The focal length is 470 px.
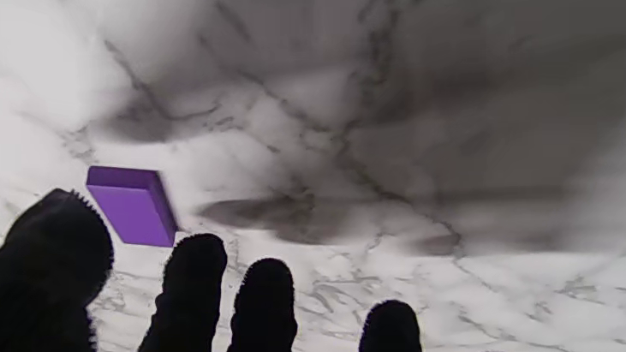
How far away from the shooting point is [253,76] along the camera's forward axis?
101 mm

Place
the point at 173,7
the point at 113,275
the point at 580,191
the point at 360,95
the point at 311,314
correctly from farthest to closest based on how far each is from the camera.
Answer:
the point at 311,314 > the point at 113,275 > the point at 580,191 > the point at 360,95 > the point at 173,7

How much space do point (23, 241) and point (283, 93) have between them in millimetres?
61

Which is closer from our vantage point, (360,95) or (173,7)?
(173,7)

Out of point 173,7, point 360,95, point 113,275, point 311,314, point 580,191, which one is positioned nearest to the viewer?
point 173,7

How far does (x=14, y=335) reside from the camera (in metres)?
0.054

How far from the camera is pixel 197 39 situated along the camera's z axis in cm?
9.3

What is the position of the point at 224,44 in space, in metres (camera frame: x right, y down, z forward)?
(-0.018, -0.026, 0.094)

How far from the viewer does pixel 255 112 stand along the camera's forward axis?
11.1 centimetres

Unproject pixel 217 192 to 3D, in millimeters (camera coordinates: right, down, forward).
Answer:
(-30, 5, 143)

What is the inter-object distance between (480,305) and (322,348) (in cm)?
13.4

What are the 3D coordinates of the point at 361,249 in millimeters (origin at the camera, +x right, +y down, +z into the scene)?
(17, 27, 175)

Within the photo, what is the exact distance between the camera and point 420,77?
102mm

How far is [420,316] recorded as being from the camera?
0.242 m

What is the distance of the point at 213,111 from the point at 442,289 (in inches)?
5.44

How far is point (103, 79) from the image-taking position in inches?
4.01

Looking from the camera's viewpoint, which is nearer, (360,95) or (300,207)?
(360,95)

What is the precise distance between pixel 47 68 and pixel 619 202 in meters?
0.150

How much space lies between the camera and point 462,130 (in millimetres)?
116

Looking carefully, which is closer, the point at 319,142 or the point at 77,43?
the point at 77,43

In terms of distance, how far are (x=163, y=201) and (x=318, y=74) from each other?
0.071 metres

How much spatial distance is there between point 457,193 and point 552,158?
0.080 feet

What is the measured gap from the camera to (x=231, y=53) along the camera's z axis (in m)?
0.096
